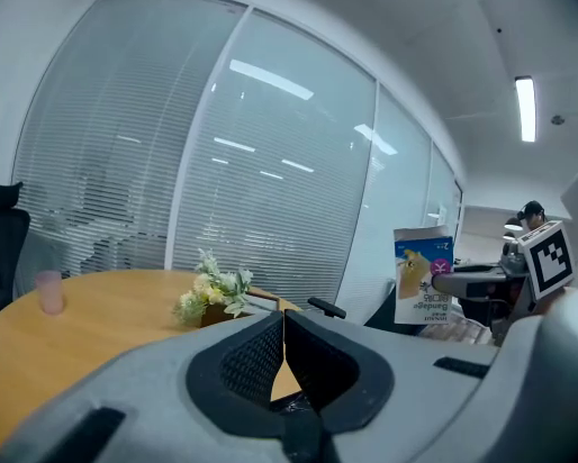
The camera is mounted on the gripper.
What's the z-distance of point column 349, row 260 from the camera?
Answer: Somewhere near 1.143 meters.
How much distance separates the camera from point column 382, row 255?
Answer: It's about 1.330 meters away.
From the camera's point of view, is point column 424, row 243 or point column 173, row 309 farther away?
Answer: That's point column 173, row 309.
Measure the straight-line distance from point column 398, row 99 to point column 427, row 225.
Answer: Straight line: 1.363 meters.
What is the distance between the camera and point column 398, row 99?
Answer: Roughly 1.161 meters.
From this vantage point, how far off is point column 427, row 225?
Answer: I'd say 1.674 meters.
